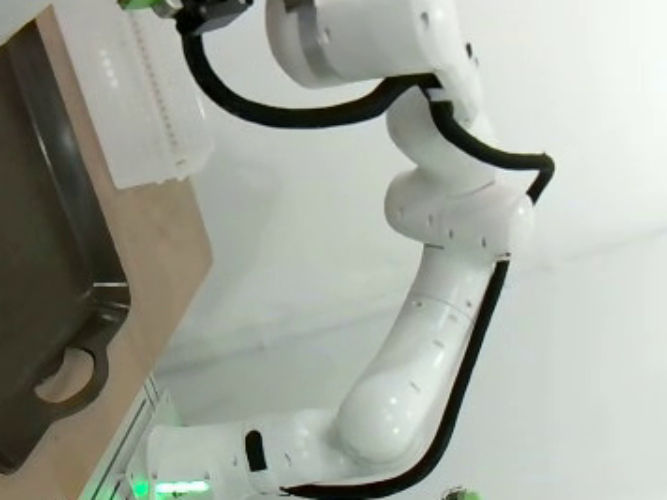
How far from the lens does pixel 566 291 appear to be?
1.740 meters

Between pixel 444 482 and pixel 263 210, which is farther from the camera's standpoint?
pixel 444 482

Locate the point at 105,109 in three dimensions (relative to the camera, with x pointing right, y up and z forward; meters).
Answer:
(-0.233, 0.150, 0.670)

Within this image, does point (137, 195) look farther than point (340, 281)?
No

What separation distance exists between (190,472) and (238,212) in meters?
0.871

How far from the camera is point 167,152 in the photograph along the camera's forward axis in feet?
2.266

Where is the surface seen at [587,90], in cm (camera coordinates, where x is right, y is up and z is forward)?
(63.4, 39.7, 157.9)

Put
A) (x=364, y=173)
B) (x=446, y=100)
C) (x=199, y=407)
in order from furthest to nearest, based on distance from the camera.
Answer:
(x=199, y=407)
(x=364, y=173)
(x=446, y=100)

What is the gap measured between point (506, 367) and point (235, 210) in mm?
847

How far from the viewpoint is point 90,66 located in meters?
0.654

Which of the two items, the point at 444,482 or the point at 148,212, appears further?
the point at 444,482

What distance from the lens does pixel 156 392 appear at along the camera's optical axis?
1.060 m

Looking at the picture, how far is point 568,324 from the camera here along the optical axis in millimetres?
1770

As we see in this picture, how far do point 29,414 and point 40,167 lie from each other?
226 millimetres

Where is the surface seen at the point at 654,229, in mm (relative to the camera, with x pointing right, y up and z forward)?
(860, 68, 1676)

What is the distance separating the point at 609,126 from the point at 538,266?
0.407 m

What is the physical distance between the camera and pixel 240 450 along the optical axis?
0.925 meters

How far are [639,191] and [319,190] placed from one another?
834 millimetres

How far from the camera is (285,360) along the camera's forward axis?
182.1 cm

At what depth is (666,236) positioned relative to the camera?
1.680 meters

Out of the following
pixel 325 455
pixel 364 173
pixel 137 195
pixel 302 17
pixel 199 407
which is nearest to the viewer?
pixel 302 17

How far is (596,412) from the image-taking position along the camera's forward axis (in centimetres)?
185.4

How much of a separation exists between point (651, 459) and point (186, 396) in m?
1.446
